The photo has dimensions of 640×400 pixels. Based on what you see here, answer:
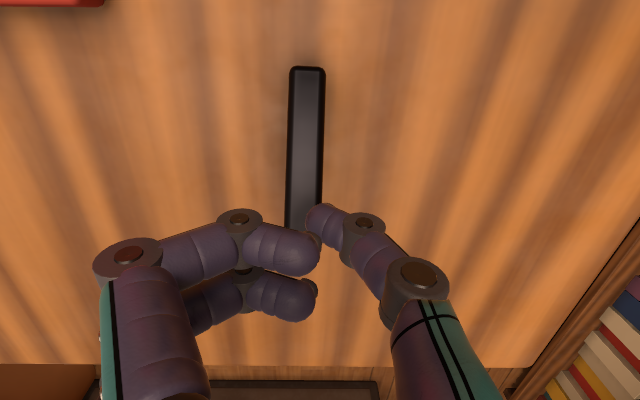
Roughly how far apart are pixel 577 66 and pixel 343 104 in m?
0.124

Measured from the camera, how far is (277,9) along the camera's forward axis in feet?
0.457

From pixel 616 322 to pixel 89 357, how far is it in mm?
1754

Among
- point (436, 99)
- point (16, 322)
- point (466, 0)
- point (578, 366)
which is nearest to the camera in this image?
point (466, 0)

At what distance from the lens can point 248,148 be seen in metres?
0.174

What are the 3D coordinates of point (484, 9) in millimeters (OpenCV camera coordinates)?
(79, -91, 141)

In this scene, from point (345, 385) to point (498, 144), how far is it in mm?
1785

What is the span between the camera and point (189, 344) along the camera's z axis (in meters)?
0.043

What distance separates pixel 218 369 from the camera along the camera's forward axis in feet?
5.171

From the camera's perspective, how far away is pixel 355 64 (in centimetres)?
15.2

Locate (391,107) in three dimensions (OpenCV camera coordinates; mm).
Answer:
(40, -51, 163)

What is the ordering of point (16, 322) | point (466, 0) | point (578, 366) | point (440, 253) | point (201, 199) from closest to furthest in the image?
point (466, 0)
point (201, 199)
point (440, 253)
point (16, 322)
point (578, 366)

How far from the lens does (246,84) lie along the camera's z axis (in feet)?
0.511

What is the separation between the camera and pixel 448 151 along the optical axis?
17.7cm

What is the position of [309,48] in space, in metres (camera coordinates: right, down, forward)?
(-0.005, -0.076, 0.148)

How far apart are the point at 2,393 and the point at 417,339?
6.119 feet

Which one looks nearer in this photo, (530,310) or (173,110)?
(173,110)

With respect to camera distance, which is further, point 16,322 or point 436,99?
point 16,322

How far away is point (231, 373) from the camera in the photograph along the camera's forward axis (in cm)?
159.8

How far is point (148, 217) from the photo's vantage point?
0.197 m

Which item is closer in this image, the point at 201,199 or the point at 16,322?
the point at 201,199

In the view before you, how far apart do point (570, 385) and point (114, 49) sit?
209.3 centimetres

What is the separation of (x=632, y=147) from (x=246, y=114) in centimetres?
23.1
